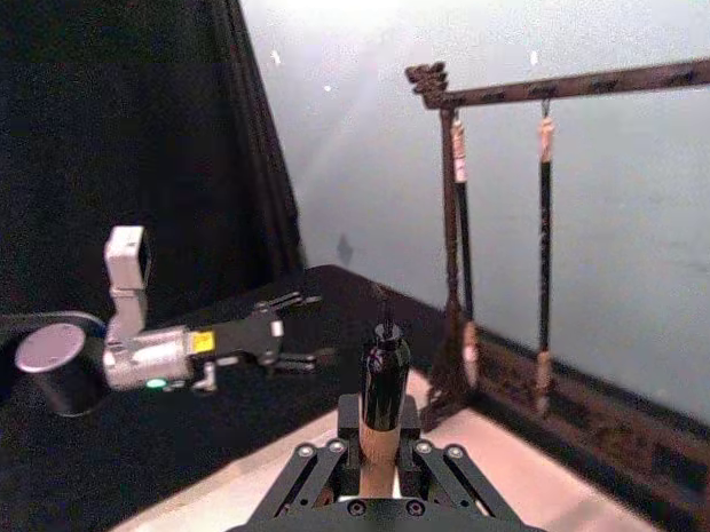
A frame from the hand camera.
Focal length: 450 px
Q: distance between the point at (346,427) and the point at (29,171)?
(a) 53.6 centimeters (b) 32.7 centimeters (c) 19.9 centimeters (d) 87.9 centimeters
d
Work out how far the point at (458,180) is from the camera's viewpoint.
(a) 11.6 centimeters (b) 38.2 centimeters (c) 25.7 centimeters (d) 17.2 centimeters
b
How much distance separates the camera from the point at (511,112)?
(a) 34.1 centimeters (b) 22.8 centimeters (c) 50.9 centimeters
c
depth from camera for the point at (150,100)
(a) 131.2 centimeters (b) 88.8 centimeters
b
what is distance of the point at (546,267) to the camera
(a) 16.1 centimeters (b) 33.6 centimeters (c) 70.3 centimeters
b
